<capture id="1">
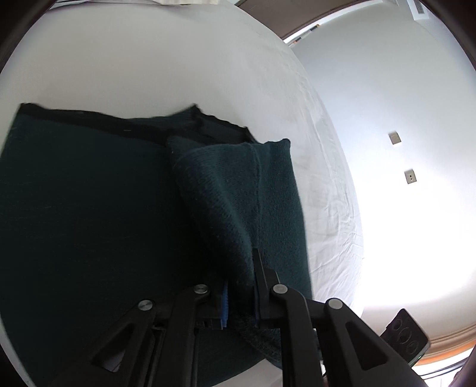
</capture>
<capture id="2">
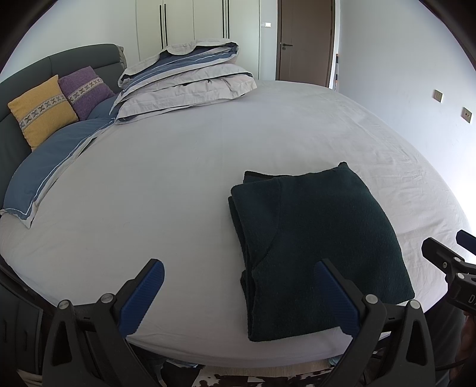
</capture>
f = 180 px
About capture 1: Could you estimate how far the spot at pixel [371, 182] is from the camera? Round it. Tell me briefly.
Around 117 centimeters.
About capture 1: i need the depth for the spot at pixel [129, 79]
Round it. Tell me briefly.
I'd say 15 centimeters.
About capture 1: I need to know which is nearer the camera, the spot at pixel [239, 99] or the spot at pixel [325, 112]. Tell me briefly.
Pretty sure it's the spot at pixel [239, 99].
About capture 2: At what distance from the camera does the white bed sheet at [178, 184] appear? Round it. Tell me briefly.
The camera is 37 centimeters from the white bed sheet at [178, 184].
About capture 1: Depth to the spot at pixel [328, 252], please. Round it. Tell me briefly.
Estimated at 42 centimeters.
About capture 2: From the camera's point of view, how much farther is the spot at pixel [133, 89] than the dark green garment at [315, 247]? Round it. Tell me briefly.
My estimate is 46 centimeters.
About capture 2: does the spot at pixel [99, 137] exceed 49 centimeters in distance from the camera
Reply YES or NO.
YES
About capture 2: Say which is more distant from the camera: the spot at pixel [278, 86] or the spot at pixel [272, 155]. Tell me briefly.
The spot at pixel [278, 86] lies farther out.
